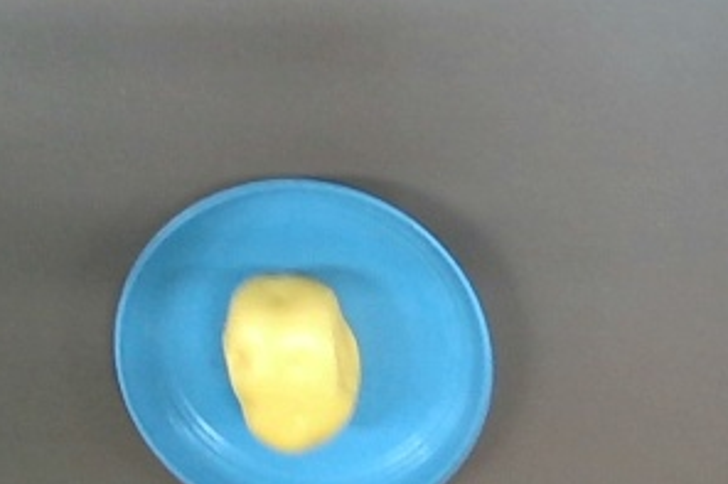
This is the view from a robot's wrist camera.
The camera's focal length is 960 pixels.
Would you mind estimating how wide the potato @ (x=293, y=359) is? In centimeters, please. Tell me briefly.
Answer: Edge to edge, the potato @ (x=293, y=359) spans 6 cm.
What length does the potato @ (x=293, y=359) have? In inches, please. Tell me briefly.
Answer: Taking its longest dimension, the potato @ (x=293, y=359) measures about 4 in.
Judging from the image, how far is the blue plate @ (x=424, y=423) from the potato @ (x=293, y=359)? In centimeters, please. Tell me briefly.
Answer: As the crow flies, the blue plate @ (x=424, y=423) to the potato @ (x=293, y=359) is 9 cm.
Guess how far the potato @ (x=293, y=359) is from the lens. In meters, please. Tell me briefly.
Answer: The potato @ (x=293, y=359) appears at a camera distance of 0.46 m.
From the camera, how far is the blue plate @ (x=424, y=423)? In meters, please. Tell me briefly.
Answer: Looking through the camera, the blue plate @ (x=424, y=423) is about 0.51 m away.
